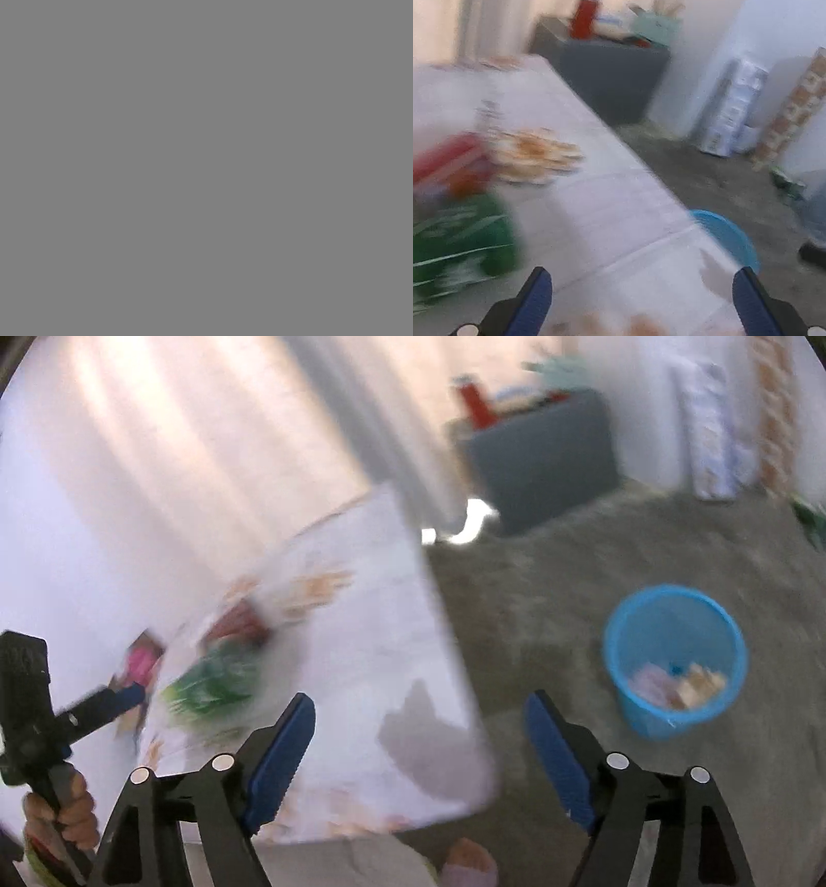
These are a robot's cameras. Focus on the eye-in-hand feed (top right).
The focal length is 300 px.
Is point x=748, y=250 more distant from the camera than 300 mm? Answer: yes
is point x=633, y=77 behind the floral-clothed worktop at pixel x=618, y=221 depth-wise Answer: yes
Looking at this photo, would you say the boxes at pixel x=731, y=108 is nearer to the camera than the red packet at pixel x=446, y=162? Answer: no
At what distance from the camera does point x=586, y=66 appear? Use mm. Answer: Looks like 1074 mm.
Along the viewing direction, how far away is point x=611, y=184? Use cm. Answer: Around 37.2 cm.
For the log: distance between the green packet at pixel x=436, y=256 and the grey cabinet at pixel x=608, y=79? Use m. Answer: Just about 1.086 m.
